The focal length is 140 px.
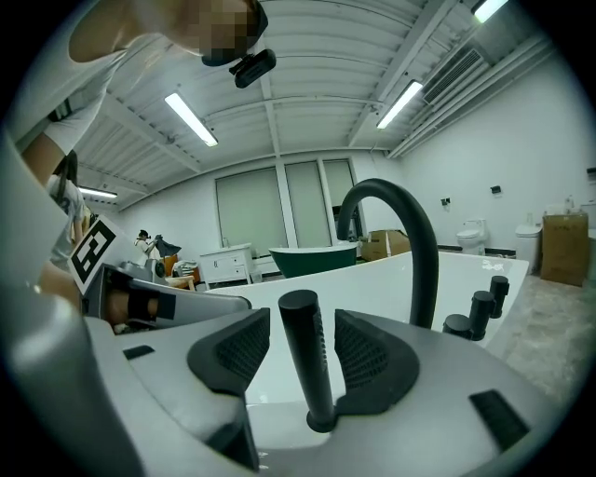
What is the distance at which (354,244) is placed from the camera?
10.610 ft

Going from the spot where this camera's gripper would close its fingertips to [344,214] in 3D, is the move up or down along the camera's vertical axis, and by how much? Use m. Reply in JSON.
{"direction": "up", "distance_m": 0.096}

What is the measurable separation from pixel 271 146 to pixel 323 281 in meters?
3.195

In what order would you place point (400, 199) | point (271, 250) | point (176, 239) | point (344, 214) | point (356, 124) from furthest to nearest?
1. point (176, 239)
2. point (356, 124)
3. point (271, 250)
4. point (344, 214)
5. point (400, 199)

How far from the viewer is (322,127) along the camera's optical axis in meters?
2.412

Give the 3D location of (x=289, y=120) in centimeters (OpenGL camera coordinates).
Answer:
(-20.0, 214.7, -212.1)

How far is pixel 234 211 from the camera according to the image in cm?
317.3

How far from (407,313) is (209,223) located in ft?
12.472

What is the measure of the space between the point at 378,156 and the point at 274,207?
3.074 meters

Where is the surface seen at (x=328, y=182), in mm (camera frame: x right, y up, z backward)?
(693, 1387, -3294)

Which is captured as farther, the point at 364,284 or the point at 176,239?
the point at 176,239

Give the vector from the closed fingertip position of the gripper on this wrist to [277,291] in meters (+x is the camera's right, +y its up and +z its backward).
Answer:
(-0.124, -0.246, -0.657)

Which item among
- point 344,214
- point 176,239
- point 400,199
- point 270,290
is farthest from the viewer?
point 176,239

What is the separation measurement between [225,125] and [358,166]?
3032 millimetres

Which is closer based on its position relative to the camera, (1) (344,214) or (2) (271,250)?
(1) (344,214)

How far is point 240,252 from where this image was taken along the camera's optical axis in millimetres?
2549

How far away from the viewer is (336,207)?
3325mm

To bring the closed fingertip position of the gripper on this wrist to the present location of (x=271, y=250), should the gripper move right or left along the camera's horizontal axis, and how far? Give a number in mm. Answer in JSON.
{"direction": "left", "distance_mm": 387}

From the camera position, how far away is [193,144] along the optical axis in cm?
203.9

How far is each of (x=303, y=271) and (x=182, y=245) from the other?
3.246m

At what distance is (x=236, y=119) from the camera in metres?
1.823

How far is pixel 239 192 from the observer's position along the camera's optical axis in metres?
3.169

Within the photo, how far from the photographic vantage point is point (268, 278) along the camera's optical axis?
301.7 cm

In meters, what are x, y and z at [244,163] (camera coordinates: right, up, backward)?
(-1.361, 1.833, -3.073)

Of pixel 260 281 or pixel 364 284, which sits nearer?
pixel 364 284

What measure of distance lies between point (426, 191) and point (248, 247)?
14.110 ft

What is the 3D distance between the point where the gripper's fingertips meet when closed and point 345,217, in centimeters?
19.4
